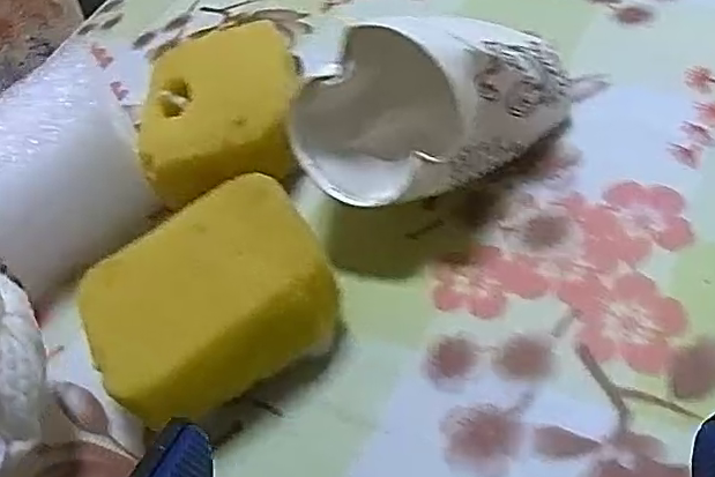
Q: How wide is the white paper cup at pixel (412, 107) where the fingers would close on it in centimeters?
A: 4.8 cm
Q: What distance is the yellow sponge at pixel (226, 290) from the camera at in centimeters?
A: 17.1 cm
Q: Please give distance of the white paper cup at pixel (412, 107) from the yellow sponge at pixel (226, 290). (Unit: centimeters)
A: 6.7 cm
